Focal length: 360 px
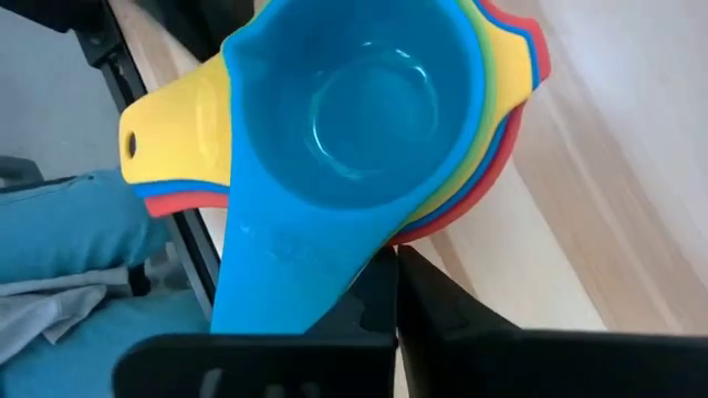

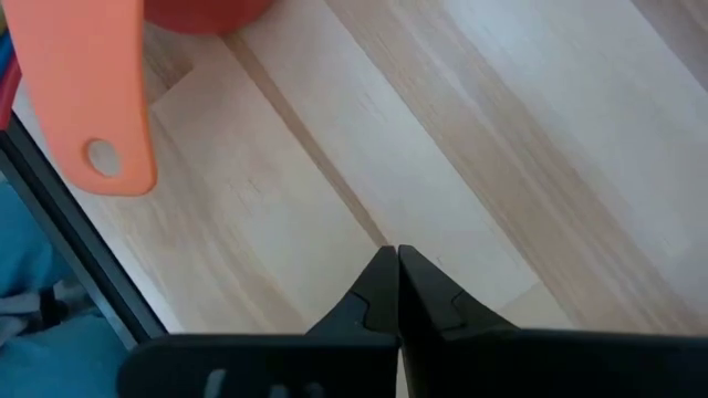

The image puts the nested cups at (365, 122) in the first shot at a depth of 4.3 inches.
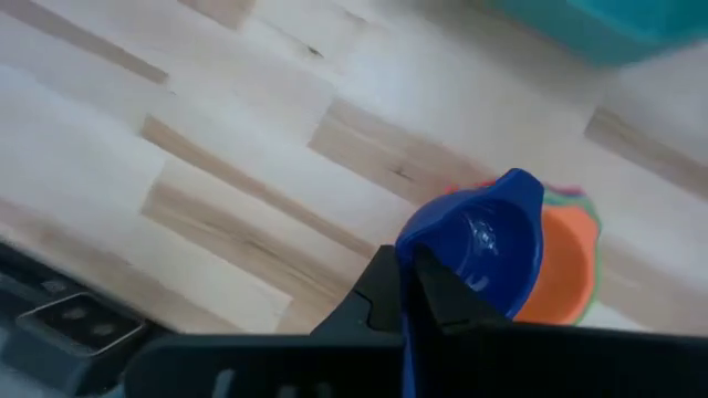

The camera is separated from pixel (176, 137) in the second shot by 6.1 inches.
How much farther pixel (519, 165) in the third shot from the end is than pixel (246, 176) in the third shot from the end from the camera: 1.7 inches.
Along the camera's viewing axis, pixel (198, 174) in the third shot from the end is 4.4 inches out.
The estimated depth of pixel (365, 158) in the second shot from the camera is 5.7 inches.
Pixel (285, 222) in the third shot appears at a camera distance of 9.0 inches.
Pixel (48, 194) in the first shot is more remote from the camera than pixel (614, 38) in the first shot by 14.1 inches.
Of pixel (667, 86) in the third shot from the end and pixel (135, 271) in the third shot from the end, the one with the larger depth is pixel (135, 271) in the third shot from the end.
